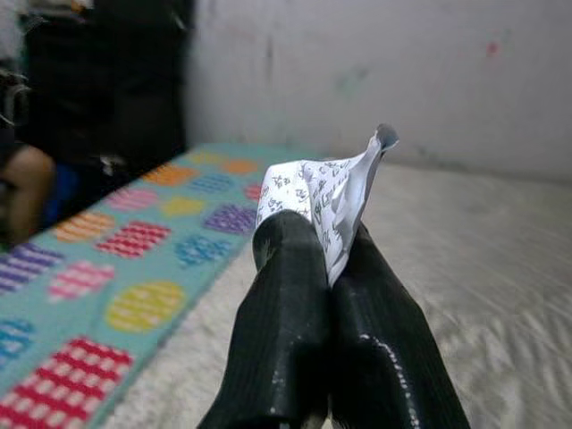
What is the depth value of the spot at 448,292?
69.8 centimeters
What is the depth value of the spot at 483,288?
71.1 centimeters
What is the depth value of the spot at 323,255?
7.5 centimeters
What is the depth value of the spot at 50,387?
51.6 centimeters
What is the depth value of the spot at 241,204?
102.8 centimeters
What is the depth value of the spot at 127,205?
101.2 centimeters
